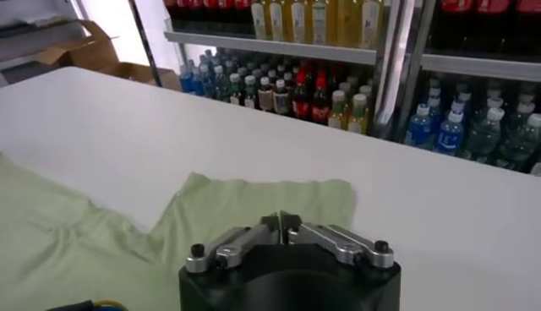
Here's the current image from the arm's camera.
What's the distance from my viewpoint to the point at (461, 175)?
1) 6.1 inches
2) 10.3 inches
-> 2) 10.3 inches
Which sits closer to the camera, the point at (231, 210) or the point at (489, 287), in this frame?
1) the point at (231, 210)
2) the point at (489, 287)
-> 2) the point at (489, 287)
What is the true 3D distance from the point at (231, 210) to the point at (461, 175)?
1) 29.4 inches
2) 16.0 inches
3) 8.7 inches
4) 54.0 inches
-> 3) 8.7 inches
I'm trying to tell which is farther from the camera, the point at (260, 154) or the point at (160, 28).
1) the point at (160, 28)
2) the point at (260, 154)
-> 1) the point at (160, 28)
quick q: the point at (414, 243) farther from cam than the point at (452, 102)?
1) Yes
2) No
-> 2) No
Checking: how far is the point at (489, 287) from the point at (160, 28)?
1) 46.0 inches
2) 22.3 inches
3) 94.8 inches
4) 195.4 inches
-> 3) 94.8 inches
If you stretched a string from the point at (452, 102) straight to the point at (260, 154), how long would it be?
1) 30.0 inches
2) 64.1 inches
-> 1) 30.0 inches
